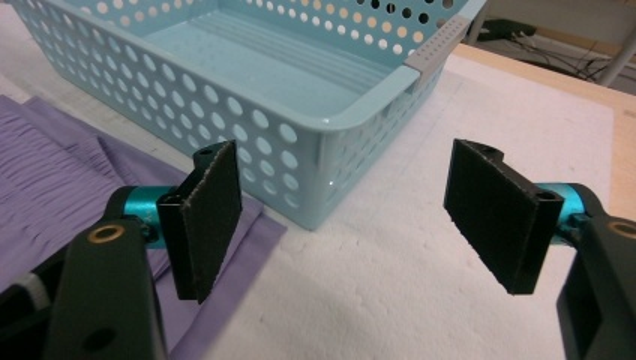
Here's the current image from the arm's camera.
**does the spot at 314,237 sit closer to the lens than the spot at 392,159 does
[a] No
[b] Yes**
b

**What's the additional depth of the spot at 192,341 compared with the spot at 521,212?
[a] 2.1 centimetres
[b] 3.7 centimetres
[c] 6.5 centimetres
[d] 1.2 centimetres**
c

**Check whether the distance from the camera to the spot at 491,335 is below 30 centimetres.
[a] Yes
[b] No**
a

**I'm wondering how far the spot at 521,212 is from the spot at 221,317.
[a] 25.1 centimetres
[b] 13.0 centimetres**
b

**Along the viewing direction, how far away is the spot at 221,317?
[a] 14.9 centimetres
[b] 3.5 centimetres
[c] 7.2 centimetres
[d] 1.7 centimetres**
a

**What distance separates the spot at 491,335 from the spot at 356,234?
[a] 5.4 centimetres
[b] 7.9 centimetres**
b

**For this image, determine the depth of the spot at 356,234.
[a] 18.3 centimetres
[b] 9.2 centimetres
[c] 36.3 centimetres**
a

